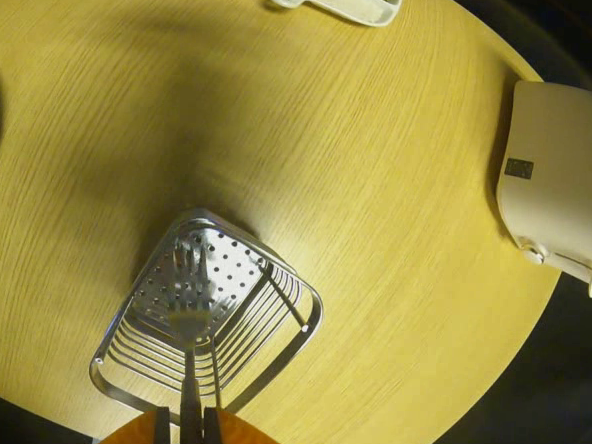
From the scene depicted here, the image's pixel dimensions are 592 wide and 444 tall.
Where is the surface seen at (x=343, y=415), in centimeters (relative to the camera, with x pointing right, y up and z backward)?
(6.1, -20.3, -26.3)

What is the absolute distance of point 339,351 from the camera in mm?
248

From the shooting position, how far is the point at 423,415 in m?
0.304

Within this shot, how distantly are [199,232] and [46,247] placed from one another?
111 mm

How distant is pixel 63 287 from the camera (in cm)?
18.4

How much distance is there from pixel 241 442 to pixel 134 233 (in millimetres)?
162

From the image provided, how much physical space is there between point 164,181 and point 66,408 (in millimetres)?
244

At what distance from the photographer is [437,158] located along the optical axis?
0.838 ft

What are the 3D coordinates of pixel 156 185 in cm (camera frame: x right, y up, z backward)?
(-8.7, 3.0, -19.8)

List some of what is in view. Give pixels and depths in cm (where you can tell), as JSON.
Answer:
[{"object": "square wire cutlery holder", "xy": [285, 310]}, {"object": "steel fork", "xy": [190, 315], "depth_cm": 20.6}, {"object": "round yellow wooden tabletop", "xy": [160, 105], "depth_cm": 19.4}]

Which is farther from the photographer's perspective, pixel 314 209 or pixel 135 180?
pixel 314 209

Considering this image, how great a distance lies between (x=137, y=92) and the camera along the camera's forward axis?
189 millimetres

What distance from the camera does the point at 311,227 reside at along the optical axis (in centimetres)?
22.9

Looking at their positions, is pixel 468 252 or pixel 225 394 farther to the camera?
pixel 468 252

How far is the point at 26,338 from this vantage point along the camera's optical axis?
6.92 inches

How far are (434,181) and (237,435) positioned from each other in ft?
0.810

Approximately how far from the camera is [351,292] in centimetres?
24.3

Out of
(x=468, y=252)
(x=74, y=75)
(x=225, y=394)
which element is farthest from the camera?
(x=468, y=252)
